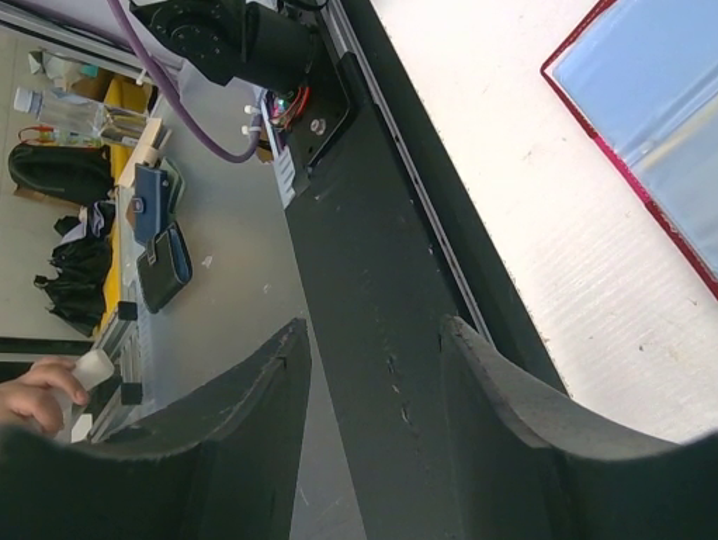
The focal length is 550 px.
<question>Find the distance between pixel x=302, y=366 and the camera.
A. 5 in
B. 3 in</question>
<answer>A. 5 in</answer>
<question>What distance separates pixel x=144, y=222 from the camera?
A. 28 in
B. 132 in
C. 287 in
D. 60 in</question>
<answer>A. 28 in</answer>
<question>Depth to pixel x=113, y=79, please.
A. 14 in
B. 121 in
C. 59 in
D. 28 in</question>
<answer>B. 121 in</answer>
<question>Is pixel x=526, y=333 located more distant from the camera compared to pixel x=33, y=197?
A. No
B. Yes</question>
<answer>A. No</answer>
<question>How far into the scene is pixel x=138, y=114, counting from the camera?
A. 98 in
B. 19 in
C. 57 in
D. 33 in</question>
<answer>D. 33 in</answer>
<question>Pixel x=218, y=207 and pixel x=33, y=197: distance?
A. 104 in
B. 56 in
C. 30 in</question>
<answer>A. 104 in</answer>
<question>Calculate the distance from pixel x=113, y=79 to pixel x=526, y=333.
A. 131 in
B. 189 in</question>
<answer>A. 131 in</answer>
